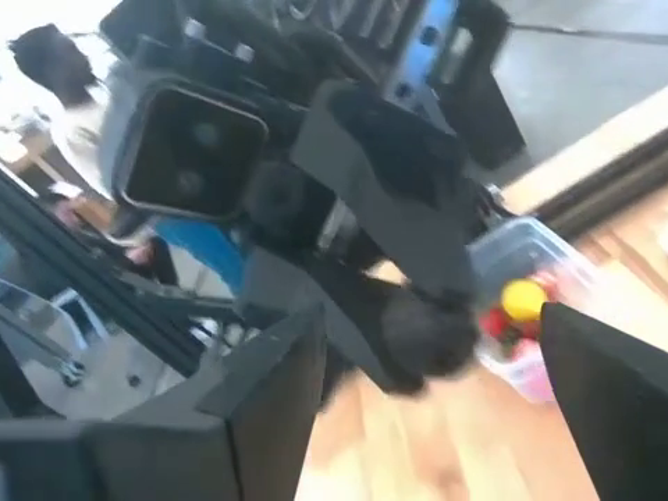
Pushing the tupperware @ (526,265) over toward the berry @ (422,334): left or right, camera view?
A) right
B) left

B) left

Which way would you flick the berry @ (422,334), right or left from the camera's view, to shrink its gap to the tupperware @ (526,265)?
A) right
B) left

A) right

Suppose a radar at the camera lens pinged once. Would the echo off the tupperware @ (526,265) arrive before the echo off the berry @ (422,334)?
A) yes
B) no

B) no

